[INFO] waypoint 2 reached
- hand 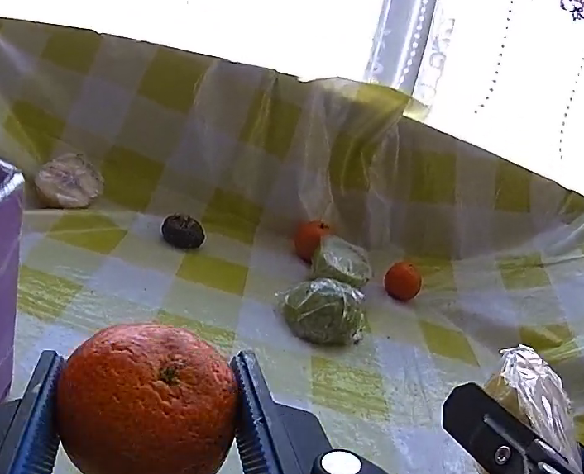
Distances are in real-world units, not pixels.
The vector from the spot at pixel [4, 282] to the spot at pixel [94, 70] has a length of 36.3 cm.
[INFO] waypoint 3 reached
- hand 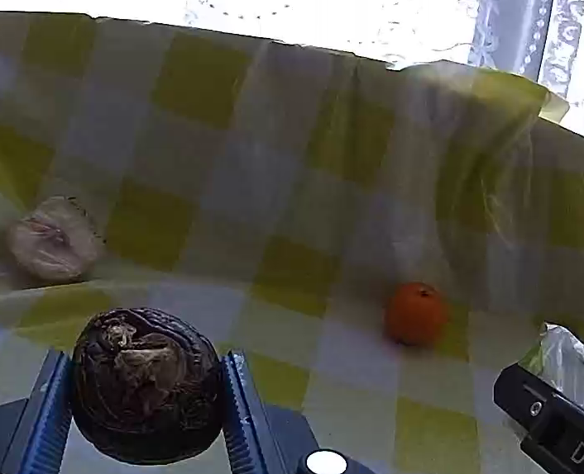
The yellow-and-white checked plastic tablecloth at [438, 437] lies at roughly 27.8 cm from the camera.
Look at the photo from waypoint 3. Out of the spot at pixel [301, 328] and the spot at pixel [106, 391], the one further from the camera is the spot at pixel [301, 328].
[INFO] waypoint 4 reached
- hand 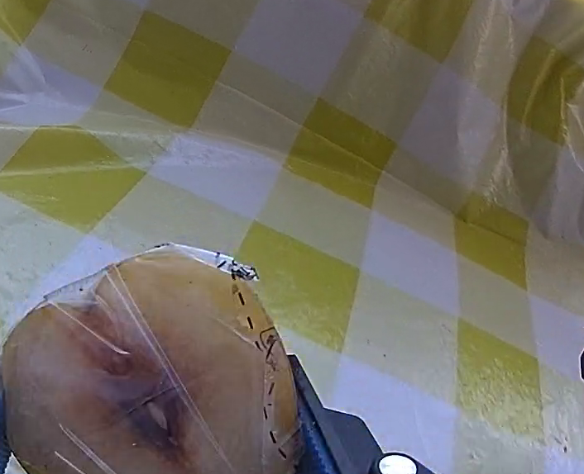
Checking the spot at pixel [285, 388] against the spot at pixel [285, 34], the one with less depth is the spot at pixel [285, 388].
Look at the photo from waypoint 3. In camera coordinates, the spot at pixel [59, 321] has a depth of 28.2 cm.
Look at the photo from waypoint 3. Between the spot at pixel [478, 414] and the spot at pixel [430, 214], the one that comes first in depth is the spot at pixel [478, 414].
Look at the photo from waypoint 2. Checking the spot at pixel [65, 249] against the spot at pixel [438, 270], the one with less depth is the spot at pixel [65, 249].
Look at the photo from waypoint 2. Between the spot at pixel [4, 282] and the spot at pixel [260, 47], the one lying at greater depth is the spot at pixel [260, 47].
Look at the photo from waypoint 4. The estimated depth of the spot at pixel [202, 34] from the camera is 27.5 cm.
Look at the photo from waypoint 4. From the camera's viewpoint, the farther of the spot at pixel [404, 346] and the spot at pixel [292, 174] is the spot at pixel [292, 174].
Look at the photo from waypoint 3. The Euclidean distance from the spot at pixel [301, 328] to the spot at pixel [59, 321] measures 15.8 cm.
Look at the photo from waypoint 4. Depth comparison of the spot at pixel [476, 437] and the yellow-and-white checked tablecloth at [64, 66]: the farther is the yellow-and-white checked tablecloth at [64, 66].
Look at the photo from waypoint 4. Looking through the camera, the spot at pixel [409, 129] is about 30.4 cm away.
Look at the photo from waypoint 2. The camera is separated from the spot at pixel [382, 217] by 57.0 cm.
